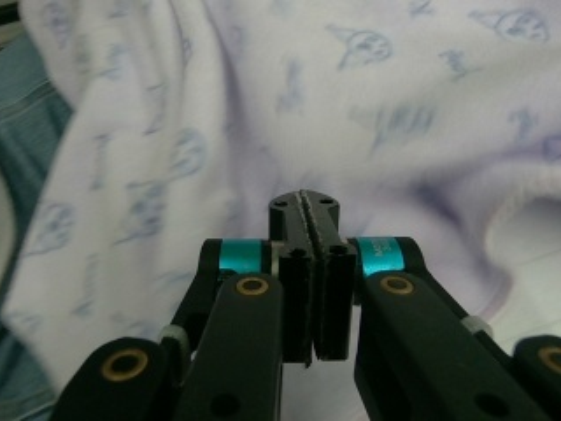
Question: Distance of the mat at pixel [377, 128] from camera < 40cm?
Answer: yes

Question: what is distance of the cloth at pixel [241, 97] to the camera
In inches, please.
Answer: Roughly 6.7in.

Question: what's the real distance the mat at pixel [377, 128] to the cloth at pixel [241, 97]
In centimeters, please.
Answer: 6.1cm or so.

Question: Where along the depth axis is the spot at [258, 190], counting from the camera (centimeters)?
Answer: Somewhere near 15.4cm.

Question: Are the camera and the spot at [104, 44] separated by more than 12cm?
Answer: yes

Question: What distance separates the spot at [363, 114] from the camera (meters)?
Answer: Looks like 0.161m.

